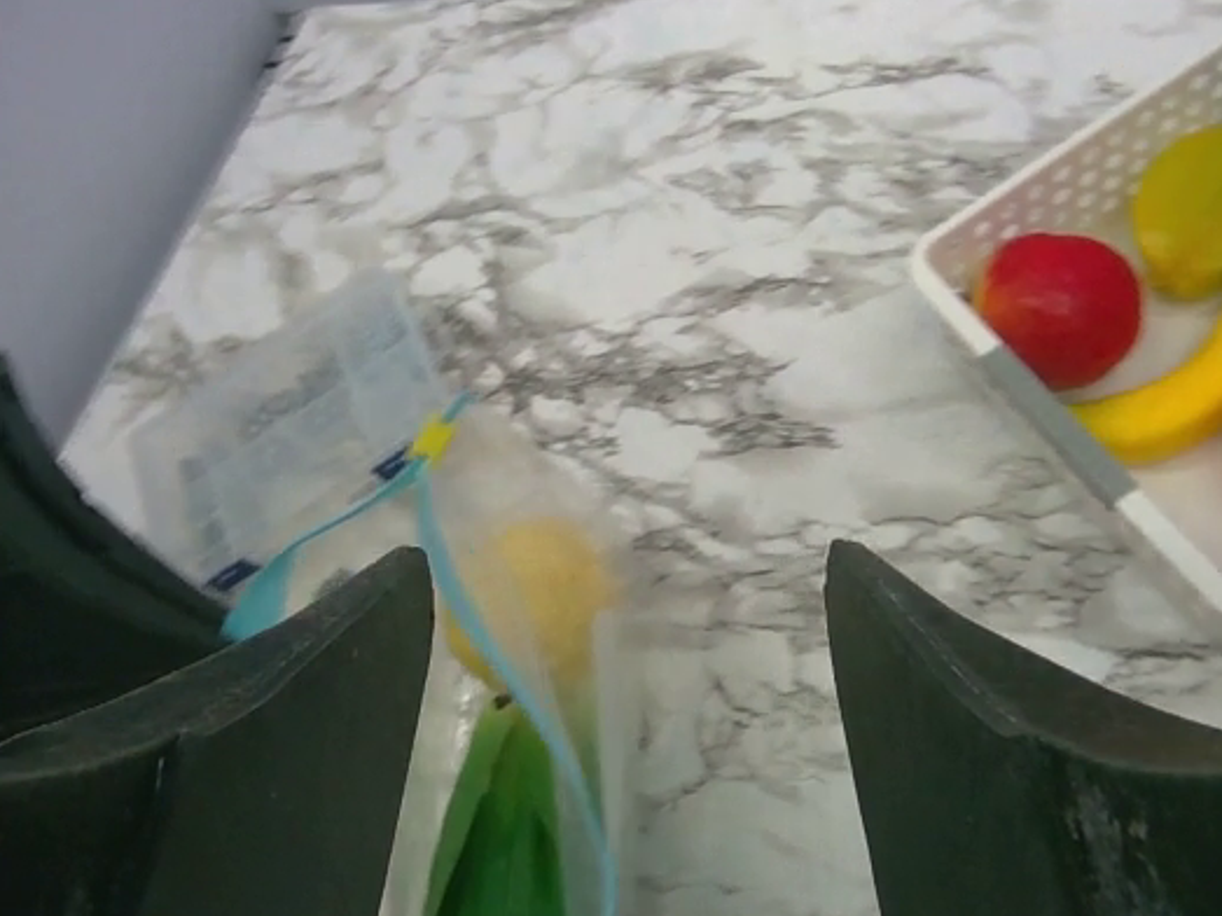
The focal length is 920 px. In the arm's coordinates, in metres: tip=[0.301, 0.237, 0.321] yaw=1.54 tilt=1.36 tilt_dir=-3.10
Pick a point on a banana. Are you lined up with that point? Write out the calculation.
Banana: pixel (1157, 419)
Spot straight below the gripper: (870, 790)
Error right in the picture ≈ 0.146 m
Error up in the picture ≈ 0.142 m
Picture right, in the arm's axes = (cos(yaw), sin(yaw)) = (cos(1.54), sin(1.54)) = (0.031, 1.000)
Picture up, in the arm's axes = (-sin(yaw), cos(yaw)) = (-1.000, 0.031)
Move = error right * picture right + error up * picture up = 0.146 * (0.031, 1.000) + 0.142 * (-1.000, 0.031) = (-0.137, 0.150) m
Target = tip + move = (0.301, 0.237) + (-0.137, 0.150) = (0.164, 0.387) m
Distance to move = sqrt((-0.137)^2 + 0.150^2) = 0.203 m
Lined up (within 0.02 m)? 0.203 >= 0.02, so no
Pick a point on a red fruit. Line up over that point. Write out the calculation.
Red fruit: pixel (1059, 295)
Spot straight below the gripper: (870, 790)
Error right in the picture ≈ 0.112 m
Error up in the picture ≈ 0.187 m
Picture right, in the arm's axes = (cos(yaw), sin(yaw)) = (cos(1.54), sin(1.54)) = (0.031, 1.000)
Picture up, in the arm's axes = (-sin(yaw), cos(yaw)) = (-1.000, 0.031)
Move = error right * picture right + error up * picture up = 0.112 * (0.031, 1.000) + 0.187 * (-1.000, 0.031) = (-0.184, 0.118) m
Target = tip + move = (0.301, 0.237) + (-0.184, 0.118) = (0.117, 0.355) m
Distance to move = sqrt((-0.184)^2 + 0.118^2) = 0.219 m
Lined up before the move (within 0.02 m)? 0.219 >= 0.02, so no
